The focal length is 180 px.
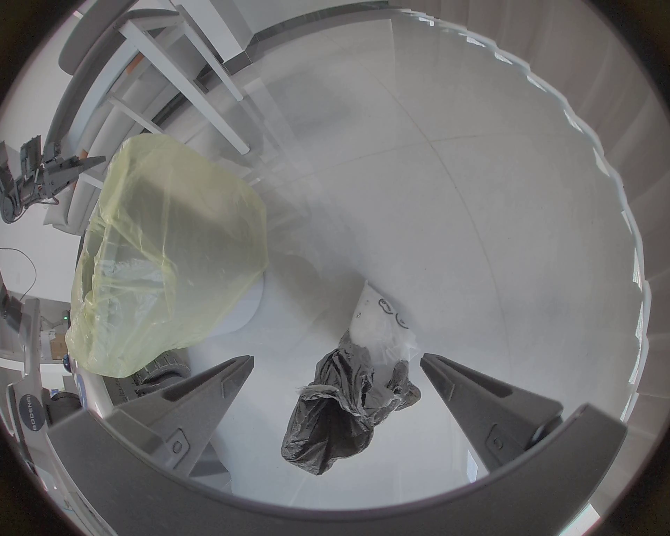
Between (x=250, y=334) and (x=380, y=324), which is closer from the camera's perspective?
(x=380, y=324)

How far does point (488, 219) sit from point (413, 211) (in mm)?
114

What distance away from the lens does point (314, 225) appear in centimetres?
28.1

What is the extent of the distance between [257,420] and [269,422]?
0.03 m

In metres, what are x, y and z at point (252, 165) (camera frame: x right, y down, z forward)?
(-0.180, -0.230, 0.351)

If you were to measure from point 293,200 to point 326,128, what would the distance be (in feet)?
0.57

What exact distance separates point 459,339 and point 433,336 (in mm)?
36

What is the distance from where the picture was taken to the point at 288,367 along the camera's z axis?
0.26 m

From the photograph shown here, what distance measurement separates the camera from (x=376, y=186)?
0.859 ft

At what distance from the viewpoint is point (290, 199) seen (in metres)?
0.30

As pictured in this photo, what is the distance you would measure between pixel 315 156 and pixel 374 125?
0.13 meters

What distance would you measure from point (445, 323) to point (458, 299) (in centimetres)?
3.4

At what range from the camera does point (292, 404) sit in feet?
0.79

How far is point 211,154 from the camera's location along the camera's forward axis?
1.375 feet

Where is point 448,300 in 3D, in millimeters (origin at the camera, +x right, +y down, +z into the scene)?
(147, 41, 208)

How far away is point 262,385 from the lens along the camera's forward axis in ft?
0.86

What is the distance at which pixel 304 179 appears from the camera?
0.30 metres

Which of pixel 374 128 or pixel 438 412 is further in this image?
pixel 374 128

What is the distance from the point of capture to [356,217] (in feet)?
0.86

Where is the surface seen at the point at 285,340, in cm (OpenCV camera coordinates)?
(-7.5, 11.1, 26.6)

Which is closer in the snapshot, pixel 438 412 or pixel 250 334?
pixel 438 412
